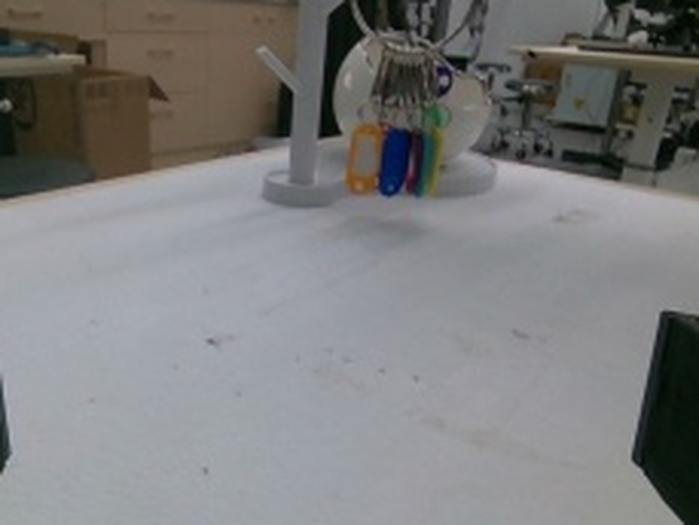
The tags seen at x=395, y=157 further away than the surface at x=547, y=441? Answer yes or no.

yes

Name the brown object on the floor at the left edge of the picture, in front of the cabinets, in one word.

Box

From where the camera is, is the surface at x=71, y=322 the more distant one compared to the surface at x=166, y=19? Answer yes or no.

no

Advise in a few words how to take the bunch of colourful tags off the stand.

Grip the metal ring and lift gently.

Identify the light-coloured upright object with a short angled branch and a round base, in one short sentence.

It is a stand with a peg for hanging things.

